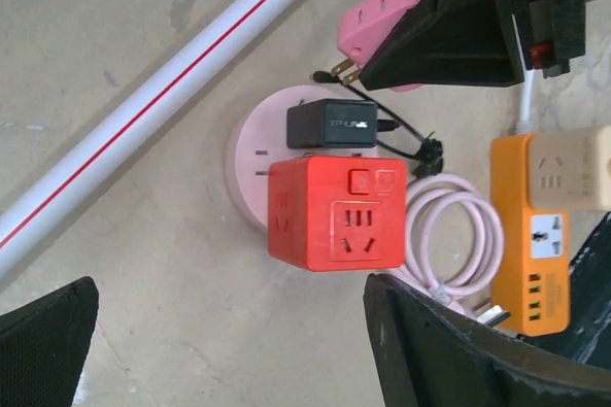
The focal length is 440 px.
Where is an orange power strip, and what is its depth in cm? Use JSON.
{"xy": [532, 279], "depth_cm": 34.8}
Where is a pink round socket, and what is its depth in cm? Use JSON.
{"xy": [259, 148], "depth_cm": 28.1}
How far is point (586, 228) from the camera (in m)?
0.402
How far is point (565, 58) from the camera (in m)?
0.182
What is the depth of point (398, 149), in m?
0.339
